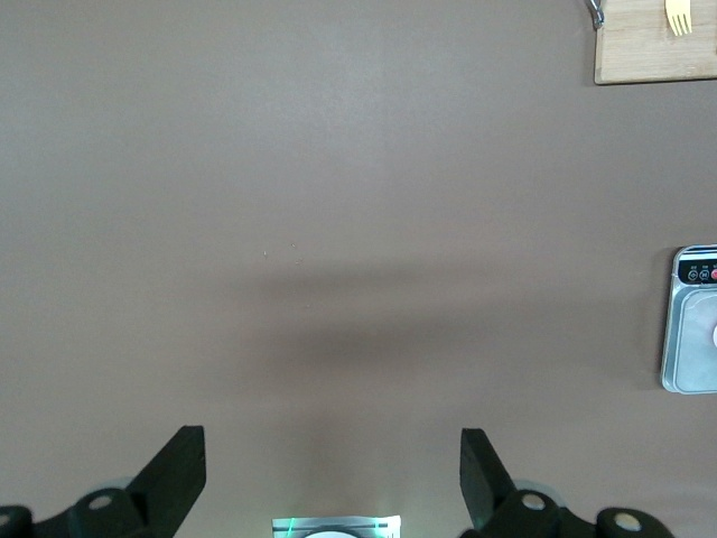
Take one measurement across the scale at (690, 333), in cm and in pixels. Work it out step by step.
True span ≈ 19.6 cm
Edge pixels: (689, 247), (689, 393)
Span in pixels = 393 - 247 = 146 px
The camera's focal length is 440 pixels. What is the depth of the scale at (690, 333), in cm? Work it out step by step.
Depth = focal length × true span / span in pixels = 440 × 19.6 / 146 = 59.1 cm
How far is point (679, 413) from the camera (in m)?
0.613
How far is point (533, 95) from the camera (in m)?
0.516
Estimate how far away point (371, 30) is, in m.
0.500
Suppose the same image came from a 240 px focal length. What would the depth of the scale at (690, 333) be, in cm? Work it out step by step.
Depth = focal length × true span / span in pixels = 240 × 19.6 / 146 = 32.2 cm
